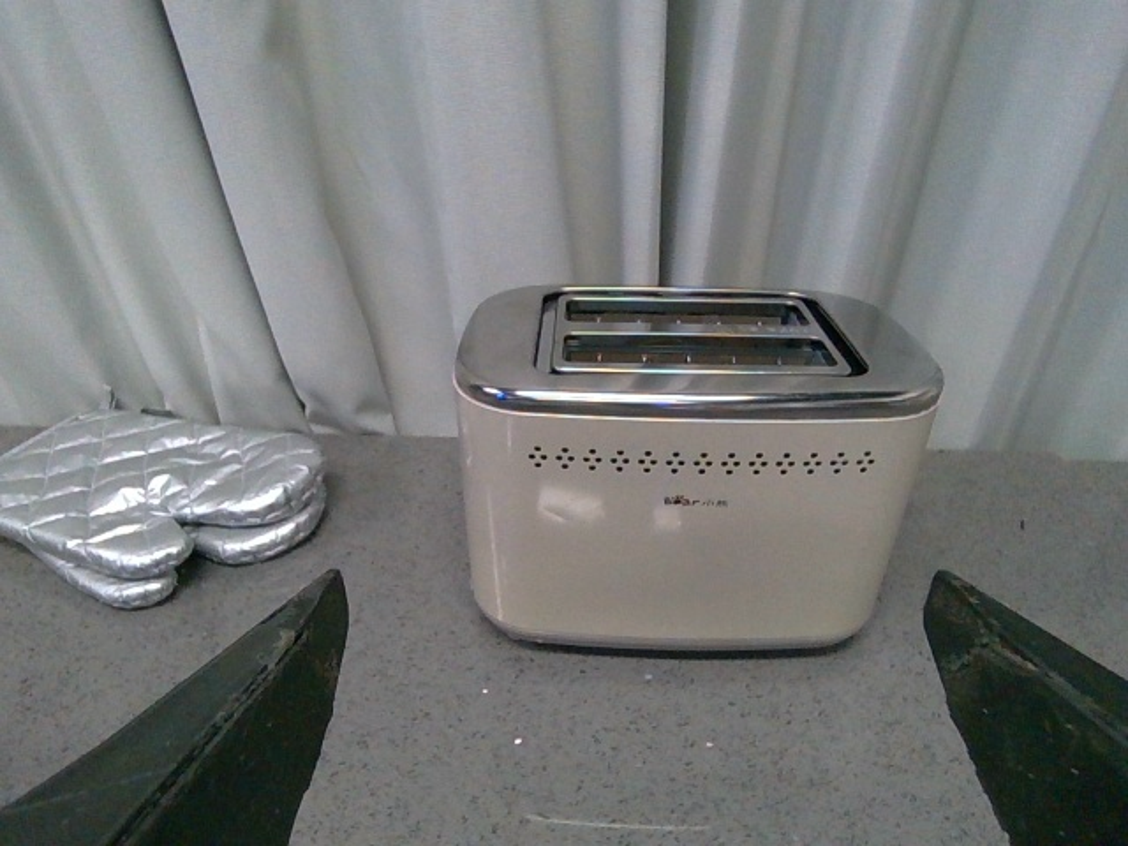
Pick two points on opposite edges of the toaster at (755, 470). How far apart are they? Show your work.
Real size ~ 23.4 cm
Edges: (462, 463), (915, 474)
Size in pixels = sqrt((915 - 462)**2 + (474 - 463)**2) = 453 px
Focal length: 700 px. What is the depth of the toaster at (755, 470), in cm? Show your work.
Depth = focal length * real size / size in pixels = 700 * 23.4 / 453 = 36.2 cm
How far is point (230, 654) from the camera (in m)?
0.079
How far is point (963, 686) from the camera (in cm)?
9.1
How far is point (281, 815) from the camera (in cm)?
8.2
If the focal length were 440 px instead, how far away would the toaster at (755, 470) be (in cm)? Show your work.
Depth = focal length * real size / size in pixels = 440 * 23.4 / 453 = 22.7 cm
